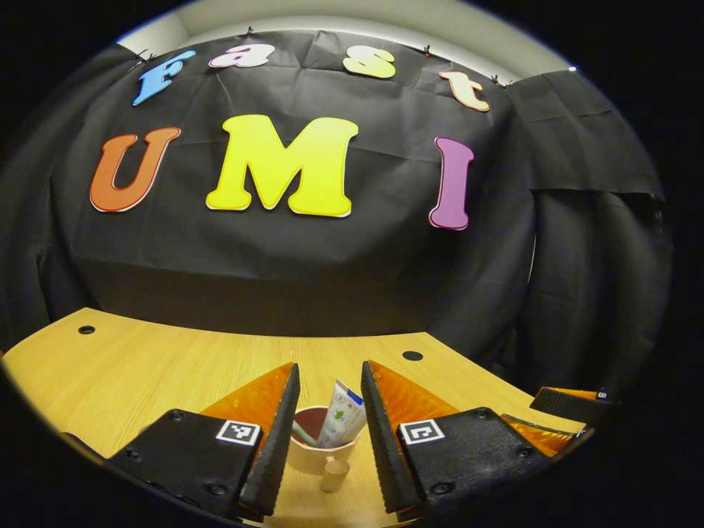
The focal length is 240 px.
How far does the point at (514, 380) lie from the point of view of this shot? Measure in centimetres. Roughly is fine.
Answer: 58 centimetres, roughly.
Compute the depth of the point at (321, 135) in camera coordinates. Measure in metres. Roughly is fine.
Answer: Roughly 0.50 metres from the viewpoint.
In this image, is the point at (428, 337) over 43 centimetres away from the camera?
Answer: Yes.
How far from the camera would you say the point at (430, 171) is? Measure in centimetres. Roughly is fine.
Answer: 59 centimetres.
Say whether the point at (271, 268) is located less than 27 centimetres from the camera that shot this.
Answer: No.
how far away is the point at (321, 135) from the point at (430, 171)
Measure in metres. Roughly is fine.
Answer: I'd say 0.31 metres.
